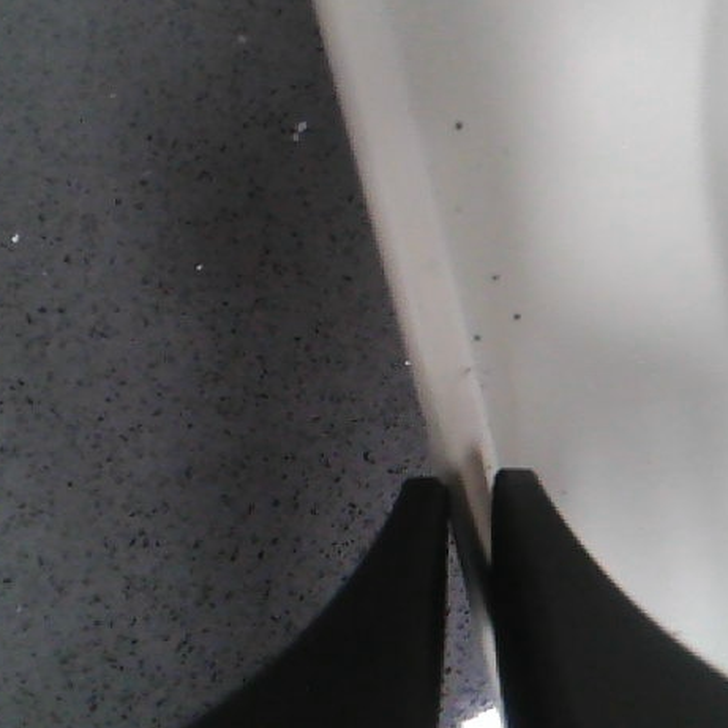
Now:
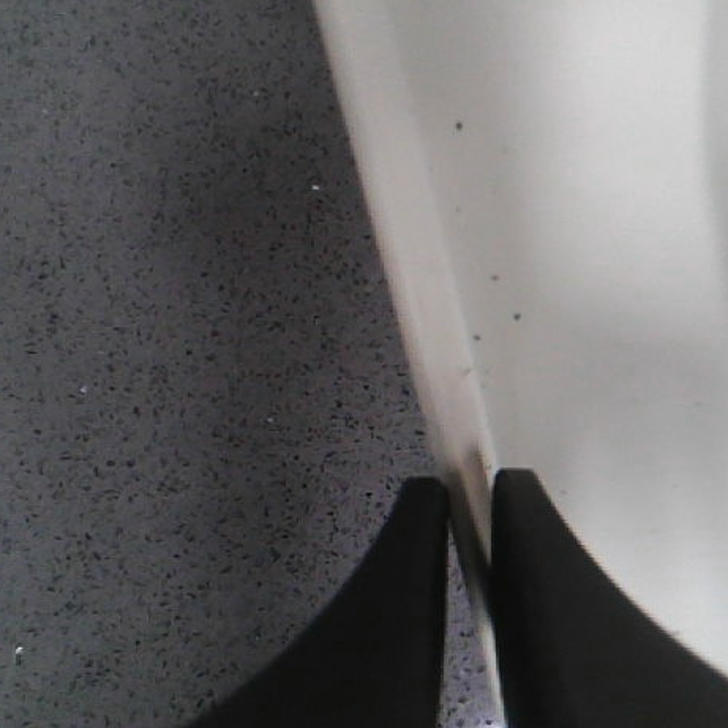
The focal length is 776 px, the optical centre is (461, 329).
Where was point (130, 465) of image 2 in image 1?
[61, 312]
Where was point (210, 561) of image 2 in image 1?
[141, 404]
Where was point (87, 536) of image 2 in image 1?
[19, 381]
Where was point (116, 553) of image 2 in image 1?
[47, 398]
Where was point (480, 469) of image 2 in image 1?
moved
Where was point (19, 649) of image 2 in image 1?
out of view
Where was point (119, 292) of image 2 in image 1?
[49, 146]
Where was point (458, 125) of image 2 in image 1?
moved
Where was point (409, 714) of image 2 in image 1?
on the gripper
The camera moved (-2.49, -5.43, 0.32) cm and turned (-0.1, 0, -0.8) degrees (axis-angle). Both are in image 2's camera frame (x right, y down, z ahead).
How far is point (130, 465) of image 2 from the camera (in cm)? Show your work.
Match in image 1: (61, 312)
Lens distortion: small
Corrected for the turn = (61, 312) rotated by (0.1, 0, 0.8) degrees = (61, 305)
Disparity in y = 305 − 465 = -160 px
Pixels from centre = 305 − 329 = -24 px
Depth = (focal length × move down − pixels from centre × move ahead) ÷ disparity = (776 × (-5.43) − (-24) × 0.32) ÷ (-160) = (-4213.68 − (-7.68)) ÷ (-160) = -4206 ÷ (-160) = 26.3 cm
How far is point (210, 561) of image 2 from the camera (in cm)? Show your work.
Match in image 1: (141, 404)
Lens distortion: small
Corrected for the turn = (141, 404) rotated by (0.1, 0, 0.8) degrees = (140, 398)
Disparity in y = 398 − 561 = -163 px
Pixels from centre = 398 − 329 = 69 px
Depth = (focal length × move down − pixels from centre × move ahead) ÷ disparity = (776 × (-5.43) − 69 × 0.32) ÷ (-163) = (-4213.68 − 22.08) ÷ (-163) = -4235.76 ÷ (-163) = 26.0 cm
